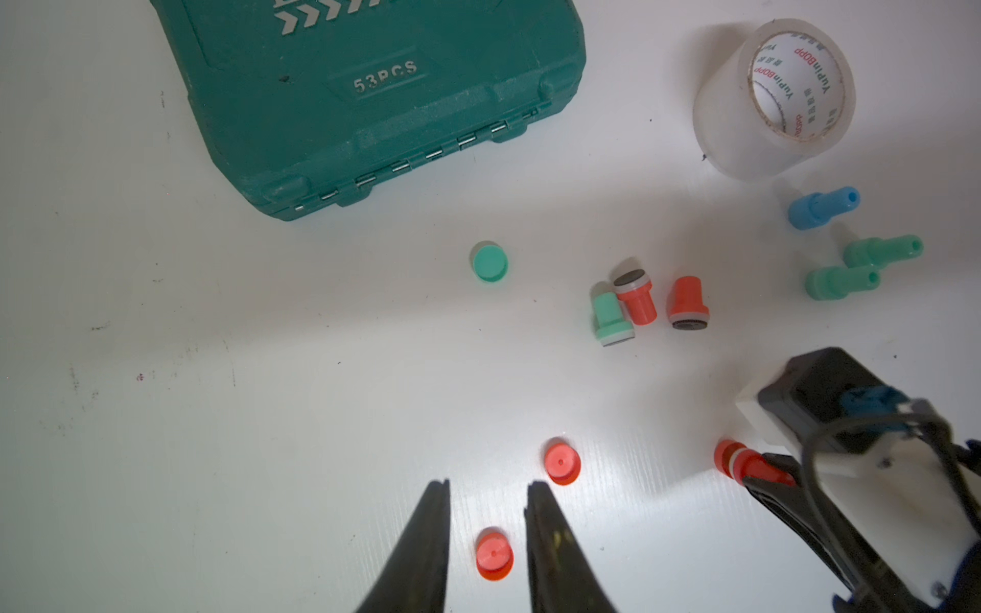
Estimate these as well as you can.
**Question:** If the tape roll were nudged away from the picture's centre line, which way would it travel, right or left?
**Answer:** right

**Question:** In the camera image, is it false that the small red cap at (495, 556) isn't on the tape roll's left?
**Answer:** yes

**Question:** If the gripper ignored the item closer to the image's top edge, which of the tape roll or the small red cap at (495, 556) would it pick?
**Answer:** the small red cap

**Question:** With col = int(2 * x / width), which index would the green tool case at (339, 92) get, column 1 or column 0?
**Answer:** column 0

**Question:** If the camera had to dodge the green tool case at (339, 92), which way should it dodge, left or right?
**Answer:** right

